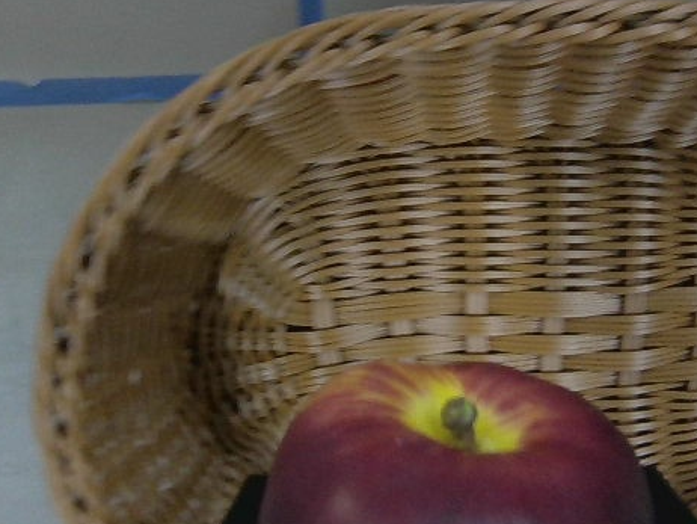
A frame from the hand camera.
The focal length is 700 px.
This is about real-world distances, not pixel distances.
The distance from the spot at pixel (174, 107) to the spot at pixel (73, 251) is 2.1 inches.
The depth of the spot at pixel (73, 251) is 8.7 inches.
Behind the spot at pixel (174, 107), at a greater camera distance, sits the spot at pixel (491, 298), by 2.6 inches.
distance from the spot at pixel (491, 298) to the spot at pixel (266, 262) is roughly 3.6 inches
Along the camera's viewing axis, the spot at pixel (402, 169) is 10.9 inches out.
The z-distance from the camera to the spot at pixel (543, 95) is 9.8 inches.
